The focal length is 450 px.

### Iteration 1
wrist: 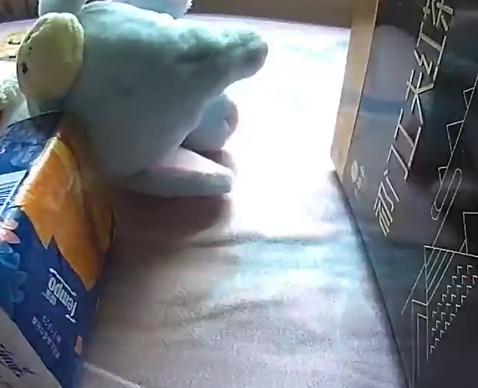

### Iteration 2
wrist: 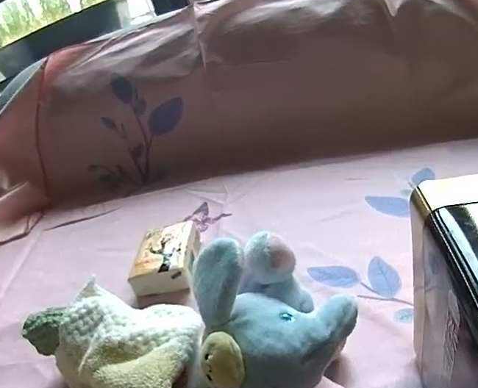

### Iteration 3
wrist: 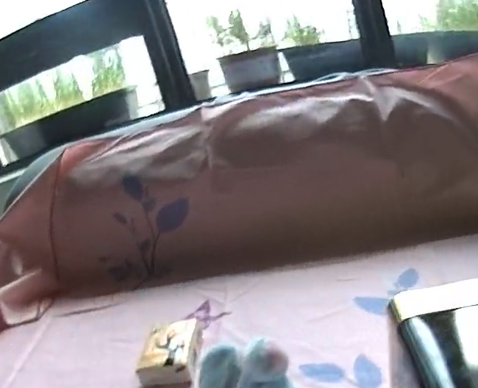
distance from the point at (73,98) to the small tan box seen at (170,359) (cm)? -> 116.7 centimetres.
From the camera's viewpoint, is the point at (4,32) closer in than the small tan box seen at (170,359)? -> No.
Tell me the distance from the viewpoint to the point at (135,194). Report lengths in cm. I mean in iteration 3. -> 64.5 centimetres.
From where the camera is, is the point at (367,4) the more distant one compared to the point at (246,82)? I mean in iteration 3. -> No.
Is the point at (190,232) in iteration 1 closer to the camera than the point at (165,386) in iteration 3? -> Yes.
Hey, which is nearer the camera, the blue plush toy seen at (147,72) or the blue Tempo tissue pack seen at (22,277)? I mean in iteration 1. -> The blue Tempo tissue pack.
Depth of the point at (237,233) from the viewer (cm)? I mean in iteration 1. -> 16.7 centimetres.
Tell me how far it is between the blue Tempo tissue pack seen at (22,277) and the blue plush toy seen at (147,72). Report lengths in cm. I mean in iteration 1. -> 7.3 centimetres.
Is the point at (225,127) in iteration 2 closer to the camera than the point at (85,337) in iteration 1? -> No.
